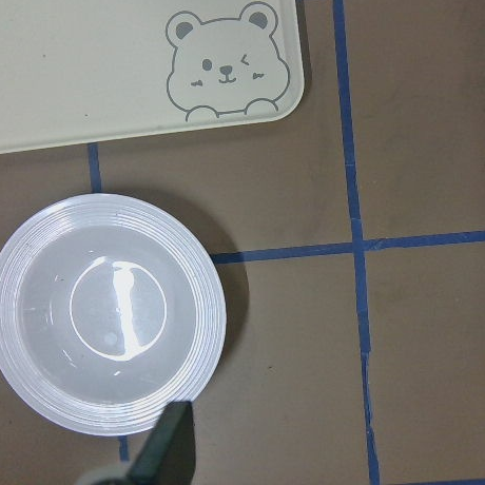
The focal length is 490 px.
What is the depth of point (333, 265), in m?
0.47
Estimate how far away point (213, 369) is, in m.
0.46
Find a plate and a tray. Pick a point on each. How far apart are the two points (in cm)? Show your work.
Plate: pixel (103, 314), depth ≈ 47.9 cm
Tray: pixel (69, 64), depth ≈ 46.5 cm
Gap in the image plane ≈ 24.1 cm
Depth gap = 47.9 - 46.5 = 1.4 cm
Distance = √(gap in the image plane² + depth gap²) = √(24.1² + 1.4²) = 24.1 cm
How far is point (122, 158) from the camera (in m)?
0.47
